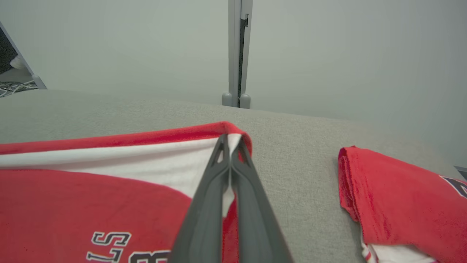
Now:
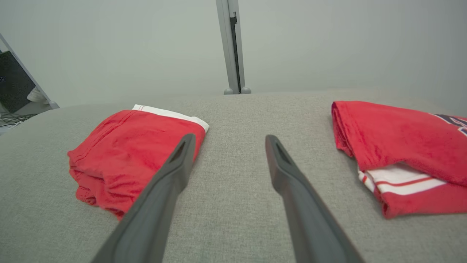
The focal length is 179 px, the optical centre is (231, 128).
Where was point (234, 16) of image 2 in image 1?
[245, 18]
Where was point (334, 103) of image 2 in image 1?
[344, 149]
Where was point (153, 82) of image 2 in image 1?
[147, 73]
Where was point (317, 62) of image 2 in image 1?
[324, 81]
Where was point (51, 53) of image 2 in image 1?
[38, 24]
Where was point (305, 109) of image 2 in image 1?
[309, 144]
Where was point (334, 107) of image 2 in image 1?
[343, 154]
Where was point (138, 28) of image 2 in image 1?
[138, 12]
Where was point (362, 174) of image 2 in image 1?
[366, 250]
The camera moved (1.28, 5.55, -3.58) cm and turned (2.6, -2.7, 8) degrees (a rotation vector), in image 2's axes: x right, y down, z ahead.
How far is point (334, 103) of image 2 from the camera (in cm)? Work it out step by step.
Same point in image 1: (344, 149)
Lens distortion: small
Without the rotation = (344, 149) rotated by (-2.6, 2.7, -8) degrees = (359, 141)
Shift in y = 141 - 103 = 38 px
Pixels from centre = 141 - 128 = 13 px
Depth = (focal length × move down - pixels from centre × move ahead) / shift = (179 × 5.55 - 13 × (-3.58)) / 38 = (993.45 - (-46.54)) / 38 = 1039.99 / 38 = 27.4 cm
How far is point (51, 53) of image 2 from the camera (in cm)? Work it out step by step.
Same point in image 1: (38, 24)
Lens distortion: too large to triangulate
Estimated depth ≈ 73.3 cm
